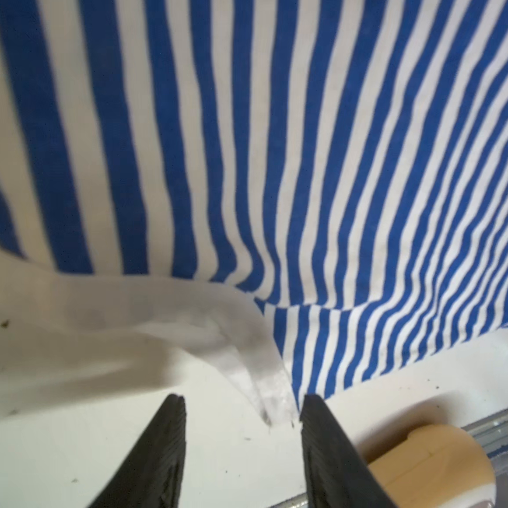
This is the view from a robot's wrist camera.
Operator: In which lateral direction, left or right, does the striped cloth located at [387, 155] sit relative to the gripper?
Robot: right
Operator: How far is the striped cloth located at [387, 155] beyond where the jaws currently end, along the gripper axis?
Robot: 2.6cm
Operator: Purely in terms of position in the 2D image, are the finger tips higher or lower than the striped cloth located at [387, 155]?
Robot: lower
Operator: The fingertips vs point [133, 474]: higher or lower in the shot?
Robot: higher
